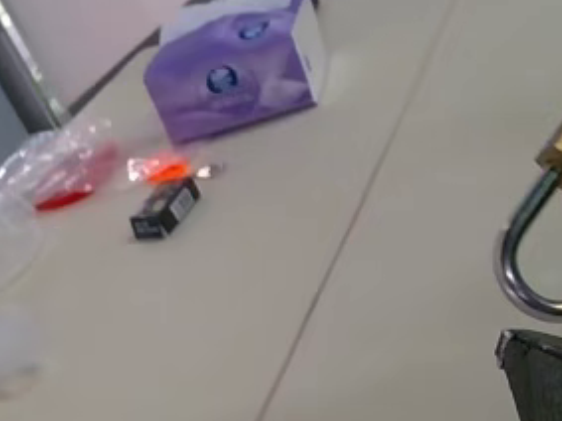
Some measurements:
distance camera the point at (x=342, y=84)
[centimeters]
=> 54.2 centimeters
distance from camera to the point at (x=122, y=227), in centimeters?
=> 49.5 centimeters
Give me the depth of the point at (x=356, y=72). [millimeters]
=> 553 millimeters
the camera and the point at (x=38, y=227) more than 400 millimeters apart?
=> yes
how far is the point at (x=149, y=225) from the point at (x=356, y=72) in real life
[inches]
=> 7.3 inches
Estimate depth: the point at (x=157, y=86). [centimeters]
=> 53.4 centimeters
